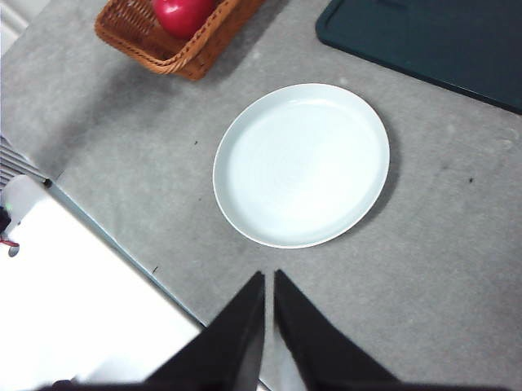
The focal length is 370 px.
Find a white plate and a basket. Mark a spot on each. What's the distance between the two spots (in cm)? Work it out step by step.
White plate: pixel (302, 162), depth ≈ 39.1 cm
Basket: pixel (127, 24), depth ≈ 53.2 cm
Difference in the image plane ≈ 31.8 cm
Depth difference = 53.2 - 39.1 = 14.1 cm
Distance = √(difference in the image plane² + depth difference²) = √(31.8² + 14.1²) = 34.8 cm
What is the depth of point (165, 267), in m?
0.404
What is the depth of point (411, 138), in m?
0.363
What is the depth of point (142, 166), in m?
0.468
